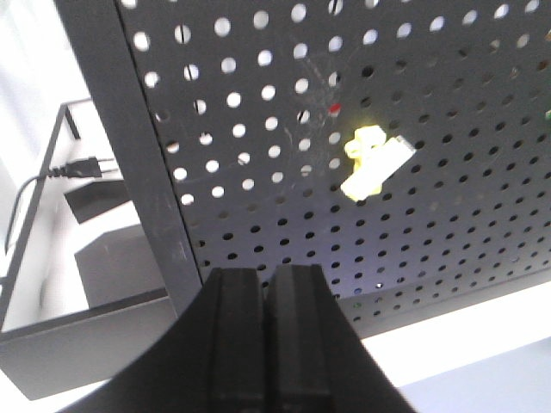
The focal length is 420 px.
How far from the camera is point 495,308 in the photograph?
0.345 metres

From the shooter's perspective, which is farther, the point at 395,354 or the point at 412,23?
the point at 395,354

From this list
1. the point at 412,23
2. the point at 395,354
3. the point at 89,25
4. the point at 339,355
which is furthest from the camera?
the point at 395,354

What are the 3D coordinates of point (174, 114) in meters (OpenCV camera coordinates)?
(-0.041, -0.033, 0.189)

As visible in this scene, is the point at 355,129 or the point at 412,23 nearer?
the point at 412,23

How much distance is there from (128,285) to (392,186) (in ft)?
0.629

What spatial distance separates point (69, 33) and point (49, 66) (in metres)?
0.833

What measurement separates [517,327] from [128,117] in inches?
13.01

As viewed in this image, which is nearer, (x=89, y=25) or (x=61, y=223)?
(x=89, y=25)

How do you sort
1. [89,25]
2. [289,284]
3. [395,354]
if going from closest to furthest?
[289,284], [89,25], [395,354]

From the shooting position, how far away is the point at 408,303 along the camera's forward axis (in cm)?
31.8

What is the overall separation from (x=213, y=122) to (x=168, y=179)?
0.120 ft

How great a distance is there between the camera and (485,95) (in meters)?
0.222

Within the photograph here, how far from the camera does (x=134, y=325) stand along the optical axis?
1.008ft

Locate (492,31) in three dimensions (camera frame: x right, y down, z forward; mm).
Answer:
(107, -74, 202)

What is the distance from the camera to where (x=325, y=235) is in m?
0.255

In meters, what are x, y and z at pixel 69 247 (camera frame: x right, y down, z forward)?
(-0.198, 0.059, 0.432)

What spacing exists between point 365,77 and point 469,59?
0.053 meters

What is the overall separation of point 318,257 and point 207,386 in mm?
203

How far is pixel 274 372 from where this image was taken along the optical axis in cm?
7.4

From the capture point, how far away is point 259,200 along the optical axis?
22.9 centimetres

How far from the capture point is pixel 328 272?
0.907 ft

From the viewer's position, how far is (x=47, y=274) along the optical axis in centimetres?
39.5
